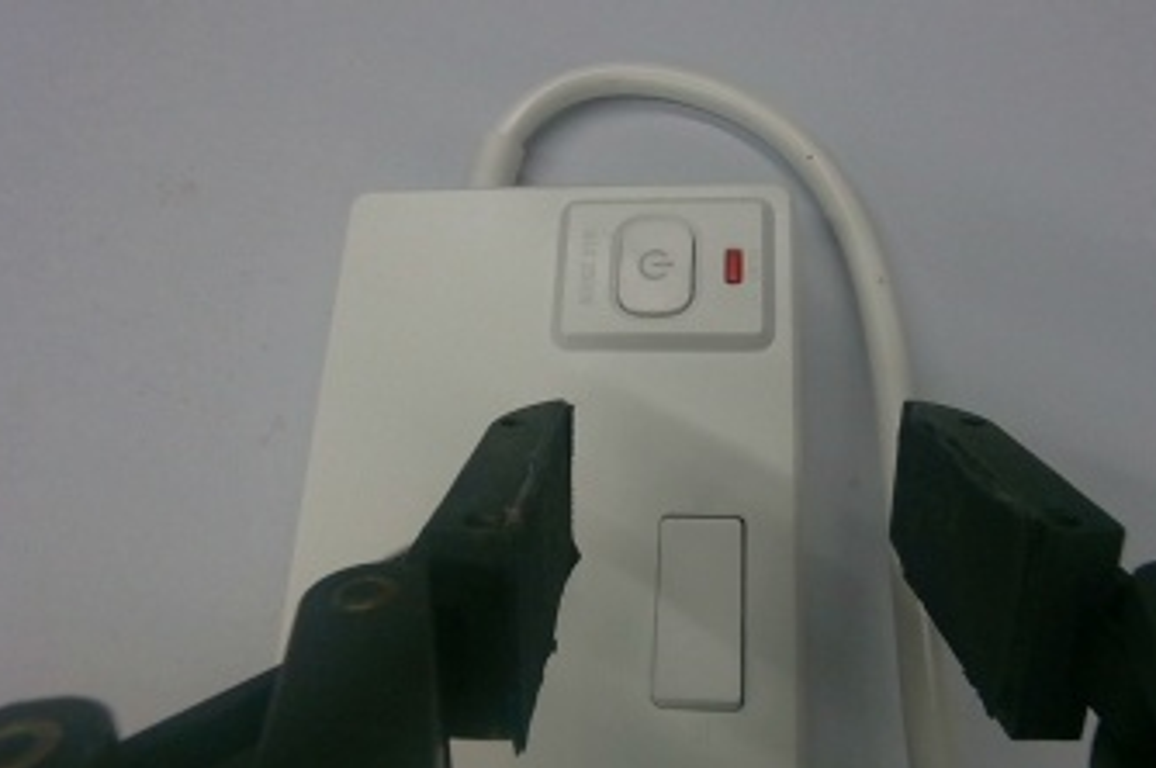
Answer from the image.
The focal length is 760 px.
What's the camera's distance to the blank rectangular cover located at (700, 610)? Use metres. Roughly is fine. 0.12 m from the camera.
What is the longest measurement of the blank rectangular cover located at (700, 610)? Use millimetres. About 29 mm, I think.
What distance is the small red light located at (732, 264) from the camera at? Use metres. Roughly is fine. About 0.13 m.
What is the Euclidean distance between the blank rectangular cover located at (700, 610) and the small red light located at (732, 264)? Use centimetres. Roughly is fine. 6 cm or so.
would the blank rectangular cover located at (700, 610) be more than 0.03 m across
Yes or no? No
